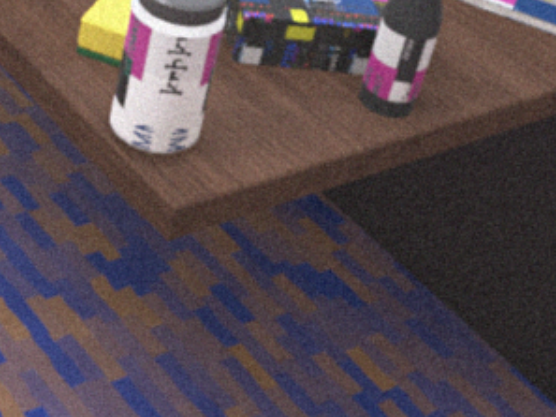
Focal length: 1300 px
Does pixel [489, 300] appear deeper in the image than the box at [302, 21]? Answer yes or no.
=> yes
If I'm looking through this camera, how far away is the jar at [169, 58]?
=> 824 millimeters
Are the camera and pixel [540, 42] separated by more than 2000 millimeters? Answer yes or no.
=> no
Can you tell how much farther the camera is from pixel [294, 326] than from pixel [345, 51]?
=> 740 millimeters
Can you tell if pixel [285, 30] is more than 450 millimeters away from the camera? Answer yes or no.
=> yes
